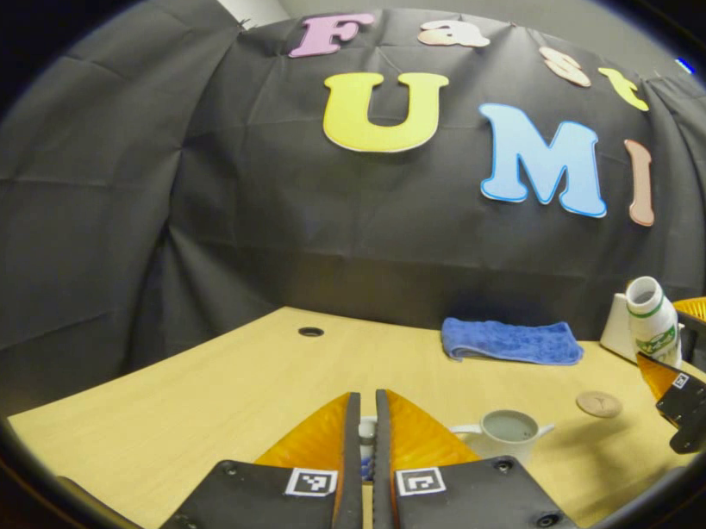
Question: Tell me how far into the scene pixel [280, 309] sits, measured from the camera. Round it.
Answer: 75 cm.

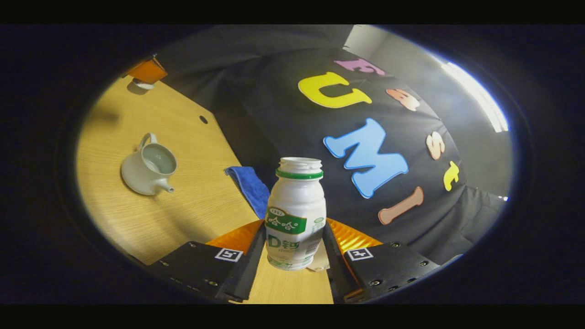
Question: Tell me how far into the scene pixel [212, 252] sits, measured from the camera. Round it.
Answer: 7 cm.

